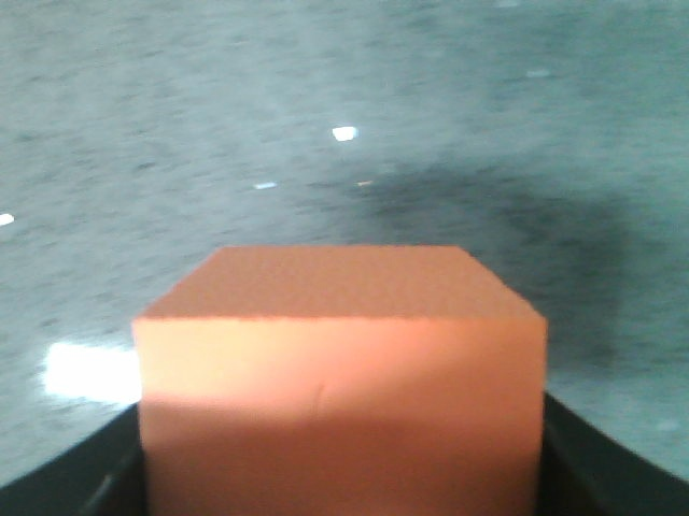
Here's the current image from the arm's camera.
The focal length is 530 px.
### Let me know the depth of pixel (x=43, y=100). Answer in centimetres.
roughly 20 centimetres

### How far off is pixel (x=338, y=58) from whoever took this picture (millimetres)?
roughly 201 millimetres

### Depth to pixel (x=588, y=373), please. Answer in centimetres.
roughly 20 centimetres

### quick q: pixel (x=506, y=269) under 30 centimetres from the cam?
yes

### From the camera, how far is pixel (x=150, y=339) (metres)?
roughly 0.08 metres

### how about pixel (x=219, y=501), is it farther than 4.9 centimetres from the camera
yes

